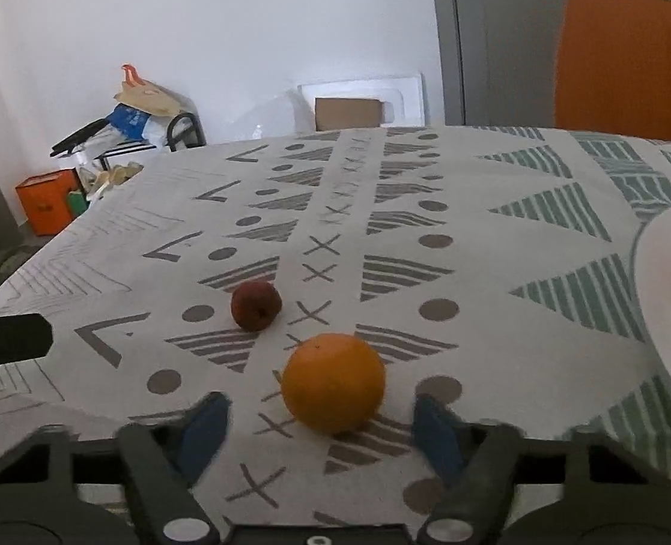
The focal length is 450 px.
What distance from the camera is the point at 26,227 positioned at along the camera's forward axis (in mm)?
2240

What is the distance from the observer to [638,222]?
0.239 meters

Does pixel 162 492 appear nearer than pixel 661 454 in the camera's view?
Yes

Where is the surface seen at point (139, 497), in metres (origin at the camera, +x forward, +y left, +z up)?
(0.061, 0.031, -0.036)

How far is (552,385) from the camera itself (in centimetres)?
16.2

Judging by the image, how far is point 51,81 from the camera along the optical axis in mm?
1778

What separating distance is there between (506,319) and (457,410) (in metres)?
0.055

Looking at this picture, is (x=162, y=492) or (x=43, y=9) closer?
(x=162, y=492)

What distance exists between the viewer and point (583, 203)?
0.264 meters

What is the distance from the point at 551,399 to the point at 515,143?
10.66 inches

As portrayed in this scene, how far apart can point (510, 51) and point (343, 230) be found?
1.432 meters

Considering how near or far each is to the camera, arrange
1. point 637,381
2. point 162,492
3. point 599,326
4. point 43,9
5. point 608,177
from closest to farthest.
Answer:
point 162,492, point 637,381, point 599,326, point 608,177, point 43,9

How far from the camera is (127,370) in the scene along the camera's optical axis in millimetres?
206

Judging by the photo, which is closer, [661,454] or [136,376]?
[661,454]

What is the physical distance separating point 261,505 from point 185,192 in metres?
0.305

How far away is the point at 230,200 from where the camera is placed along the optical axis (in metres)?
0.343

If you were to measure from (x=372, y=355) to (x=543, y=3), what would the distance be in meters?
1.560

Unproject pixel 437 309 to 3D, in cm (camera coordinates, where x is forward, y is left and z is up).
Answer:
(21.0, -4.9, -1.7)

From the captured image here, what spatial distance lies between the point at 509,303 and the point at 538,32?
1484 mm

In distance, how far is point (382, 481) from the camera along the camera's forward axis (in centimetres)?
14.4

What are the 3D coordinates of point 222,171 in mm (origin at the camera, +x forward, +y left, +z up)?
(406, 105, 95)

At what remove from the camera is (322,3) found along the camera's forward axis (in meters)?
1.393

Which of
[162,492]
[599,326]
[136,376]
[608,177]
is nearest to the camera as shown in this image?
[162,492]
